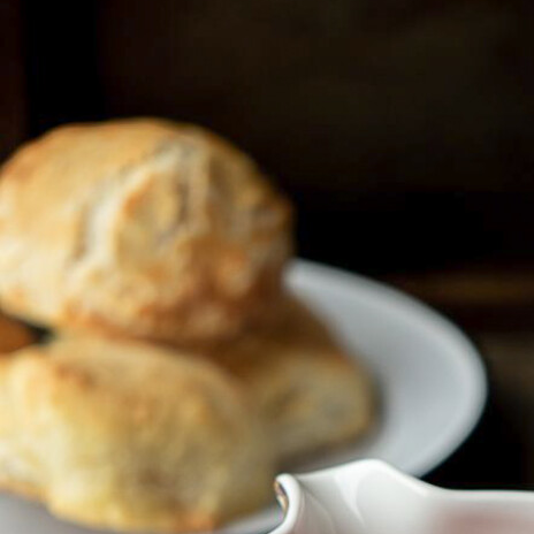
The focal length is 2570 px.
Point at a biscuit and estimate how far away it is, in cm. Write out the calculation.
Position in the image: (298, 382)
Opposite edges: (257, 329), (345, 442)
Size in the image = √((345 − 257)² + (442 − 329)²) = 143 px
Actual size ≈ 3.9 cm
Depth = focal length × actual size / size in the image = 2570 × 3.9 / 143 = 70.1 cm
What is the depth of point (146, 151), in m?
0.677
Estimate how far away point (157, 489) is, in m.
0.641
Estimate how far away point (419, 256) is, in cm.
84.9
